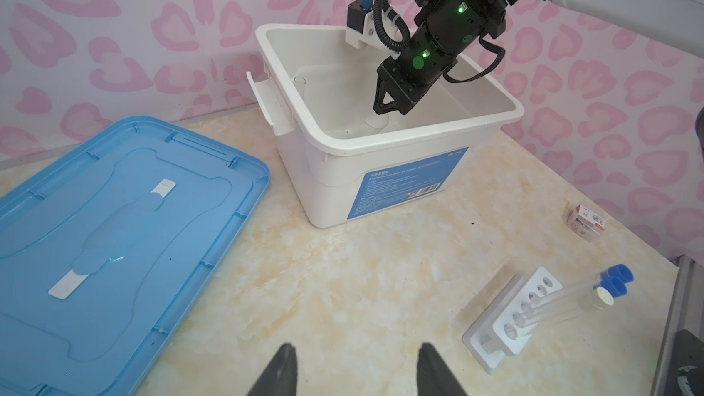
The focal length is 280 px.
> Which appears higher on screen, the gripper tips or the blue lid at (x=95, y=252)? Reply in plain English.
The blue lid at (x=95, y=252) is higher in the picture.
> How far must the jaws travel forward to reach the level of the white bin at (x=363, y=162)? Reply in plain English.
The along-axis distance from the fingertips to the white bin works out to 229 mm.
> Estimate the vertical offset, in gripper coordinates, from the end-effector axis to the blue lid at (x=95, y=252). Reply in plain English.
For the arm to point straight at the blue lid at (x=95, y=252), its up/down shift in the gripper frame is 102 mm down.
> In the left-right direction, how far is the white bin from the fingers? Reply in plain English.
The side offset from the fingertips to the white bin works out to 14 mm right.
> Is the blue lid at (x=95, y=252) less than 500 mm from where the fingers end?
Yep.
